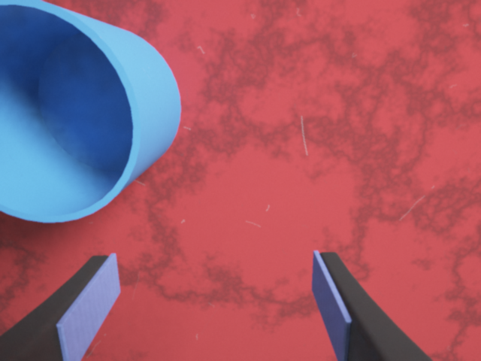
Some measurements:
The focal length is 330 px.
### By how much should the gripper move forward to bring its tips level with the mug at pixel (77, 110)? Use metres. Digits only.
0.111

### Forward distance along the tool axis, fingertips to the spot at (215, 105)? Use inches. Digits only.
4.4

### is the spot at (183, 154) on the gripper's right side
nope

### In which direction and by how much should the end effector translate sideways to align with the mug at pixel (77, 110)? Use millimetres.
left 92

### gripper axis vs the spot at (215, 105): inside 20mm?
nope

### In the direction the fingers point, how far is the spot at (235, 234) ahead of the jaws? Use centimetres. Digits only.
11.3

